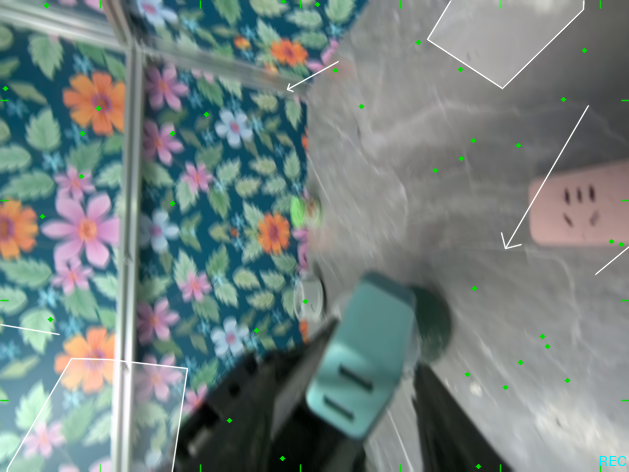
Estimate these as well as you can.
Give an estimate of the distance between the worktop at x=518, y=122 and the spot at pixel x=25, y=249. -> 31.8in
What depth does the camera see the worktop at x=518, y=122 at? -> 8.1in
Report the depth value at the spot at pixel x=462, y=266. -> 10.2in
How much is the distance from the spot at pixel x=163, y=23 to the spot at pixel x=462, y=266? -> 26.6in
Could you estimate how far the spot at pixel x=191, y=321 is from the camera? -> 26.6in
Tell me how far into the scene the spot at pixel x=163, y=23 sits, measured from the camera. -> 21.3in
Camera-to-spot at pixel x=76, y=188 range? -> 22.8in
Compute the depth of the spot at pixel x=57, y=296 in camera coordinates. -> 22.6in
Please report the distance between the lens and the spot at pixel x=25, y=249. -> 21.9in
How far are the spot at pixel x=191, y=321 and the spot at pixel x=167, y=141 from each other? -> 15.9in
